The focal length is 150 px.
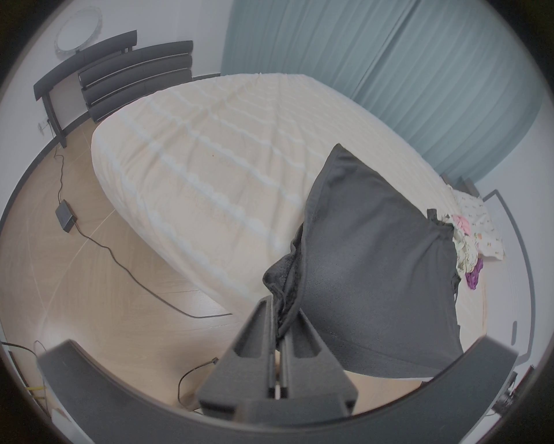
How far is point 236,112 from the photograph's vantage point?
0.312 metres

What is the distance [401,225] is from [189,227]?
1.264ft

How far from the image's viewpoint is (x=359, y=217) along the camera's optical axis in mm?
233

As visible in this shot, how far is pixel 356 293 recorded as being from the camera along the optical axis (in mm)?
175

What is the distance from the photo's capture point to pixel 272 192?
224 mm

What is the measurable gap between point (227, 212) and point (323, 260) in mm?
139

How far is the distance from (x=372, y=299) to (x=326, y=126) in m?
0.472

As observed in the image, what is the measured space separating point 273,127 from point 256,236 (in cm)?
26.5

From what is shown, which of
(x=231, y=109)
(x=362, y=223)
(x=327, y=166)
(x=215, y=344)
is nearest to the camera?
(x=362, y=223)

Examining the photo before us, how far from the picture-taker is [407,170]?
506 millimetres

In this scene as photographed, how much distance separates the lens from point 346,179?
26.8 centimetres

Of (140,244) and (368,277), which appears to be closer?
(368,277)

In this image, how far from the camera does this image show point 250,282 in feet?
0.534

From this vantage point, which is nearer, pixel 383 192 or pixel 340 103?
pixel 383 192

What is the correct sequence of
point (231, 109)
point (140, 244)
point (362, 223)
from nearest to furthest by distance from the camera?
point (362, 223)
point (231, 109)
point (140, 244)

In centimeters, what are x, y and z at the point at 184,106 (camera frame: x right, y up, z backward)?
(-22.1, 27.8, -27.0)

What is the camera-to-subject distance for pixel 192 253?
16.7cm

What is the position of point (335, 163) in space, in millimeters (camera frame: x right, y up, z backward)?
(120, 118, -281)

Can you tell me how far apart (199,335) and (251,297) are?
1.529 ft

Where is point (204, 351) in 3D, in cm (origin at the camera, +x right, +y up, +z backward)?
(-25.0, -45.3, -39.3)

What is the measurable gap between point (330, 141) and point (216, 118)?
11.50 inches

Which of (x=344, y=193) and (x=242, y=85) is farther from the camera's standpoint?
(x=242, y=85)

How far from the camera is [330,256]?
189mm
